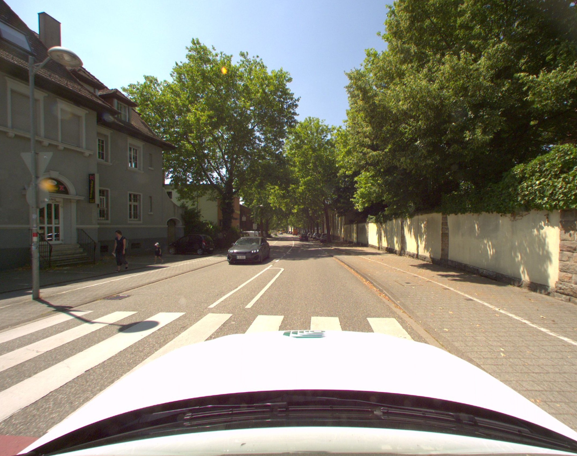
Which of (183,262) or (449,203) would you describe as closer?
(449,203)

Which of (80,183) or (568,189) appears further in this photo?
(80,183)

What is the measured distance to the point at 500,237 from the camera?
7012 mm

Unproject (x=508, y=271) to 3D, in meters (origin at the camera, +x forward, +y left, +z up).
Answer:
(6.67, -5.93, -1.17)

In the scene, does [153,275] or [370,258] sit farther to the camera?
[370,258]

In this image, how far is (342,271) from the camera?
1030 centimetres

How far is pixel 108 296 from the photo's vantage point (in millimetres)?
6835

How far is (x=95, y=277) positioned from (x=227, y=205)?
57.9 ft

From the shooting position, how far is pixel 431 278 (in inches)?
310

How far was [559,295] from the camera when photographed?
5083 millimetres

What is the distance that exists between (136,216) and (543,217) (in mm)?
22013

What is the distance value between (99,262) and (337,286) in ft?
44.3

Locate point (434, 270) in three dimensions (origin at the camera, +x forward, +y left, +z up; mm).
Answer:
(9505, -5535, -1586)

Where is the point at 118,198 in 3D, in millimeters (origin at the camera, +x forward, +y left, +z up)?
(18071, 11384, 1920)

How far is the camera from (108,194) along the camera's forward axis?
17.4 meters

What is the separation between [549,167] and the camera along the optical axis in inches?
205

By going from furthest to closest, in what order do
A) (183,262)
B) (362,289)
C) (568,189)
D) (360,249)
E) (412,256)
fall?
(360,249) > (183,262) > (412,256) > (362,289) > (568,189)

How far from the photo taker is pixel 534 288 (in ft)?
19.0

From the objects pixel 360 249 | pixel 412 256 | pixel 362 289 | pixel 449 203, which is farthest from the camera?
pixel 360 249

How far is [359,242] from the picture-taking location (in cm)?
3061

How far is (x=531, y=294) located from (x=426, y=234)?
22.5 ft

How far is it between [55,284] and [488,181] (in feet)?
47.1

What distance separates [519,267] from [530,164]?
252 centimetres
